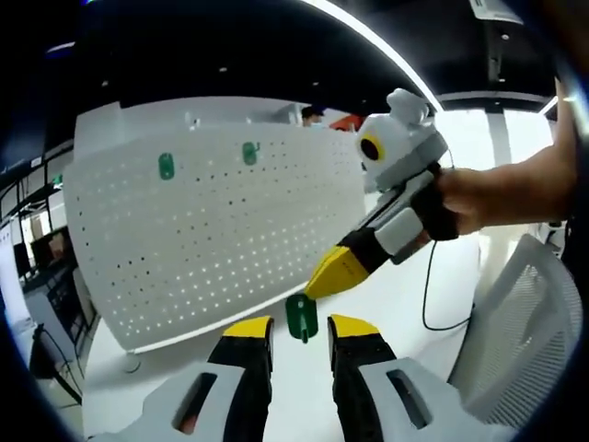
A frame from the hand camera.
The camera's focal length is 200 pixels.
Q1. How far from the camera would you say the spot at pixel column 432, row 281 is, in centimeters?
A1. roughly 36.4 centimeters

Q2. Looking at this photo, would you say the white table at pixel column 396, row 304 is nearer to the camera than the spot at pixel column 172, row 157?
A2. no

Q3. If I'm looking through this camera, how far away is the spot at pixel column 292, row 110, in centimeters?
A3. roughly 264.4 centimeters

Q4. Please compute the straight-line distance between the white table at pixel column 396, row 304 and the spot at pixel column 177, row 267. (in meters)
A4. roughly 0.411 meters

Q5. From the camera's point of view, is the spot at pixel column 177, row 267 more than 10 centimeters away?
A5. yes

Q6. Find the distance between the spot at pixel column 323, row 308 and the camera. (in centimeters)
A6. roughly 36.6 centimeters

